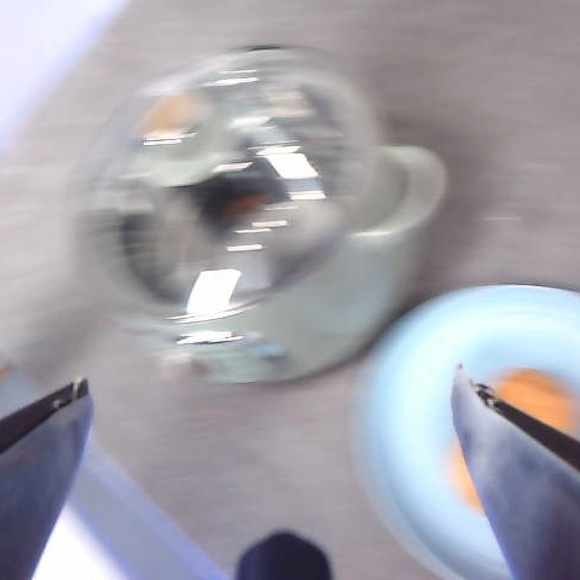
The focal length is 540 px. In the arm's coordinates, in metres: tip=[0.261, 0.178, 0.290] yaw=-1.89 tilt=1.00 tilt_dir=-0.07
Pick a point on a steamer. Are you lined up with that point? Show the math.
Steamer: at (241, 206)
Where the gripper would land, going straight down: (423, 554)
Error right in the picture ≈ -0.117 m
Error up in the picture ≈ 0.287 m
Picture right, in the arm's axes = (cos(yaw), sin(yaw)) = (cos(-1.89), sin(-1.89)) = (-0.314, -0.949)
Picture up, in the arm's axes = (-sin(yaw), cos(yaw)) = (0.949, -0.314)
Move = error right · picture right + error up · picture up = -0.117 · (-0.314, -0.949) + 0.287 · (0.949, -0.314) = (0.309, 0.021) m
Goal = tip + move = (0.261, 0.178) + (0.309, 0.021) = (0.570, 0.199) m
Length of the move = √(0.309² + 0.021²) = 0.310 m
Lined up (within 0.02 m)? 0.310 ≥ 0.02, so no
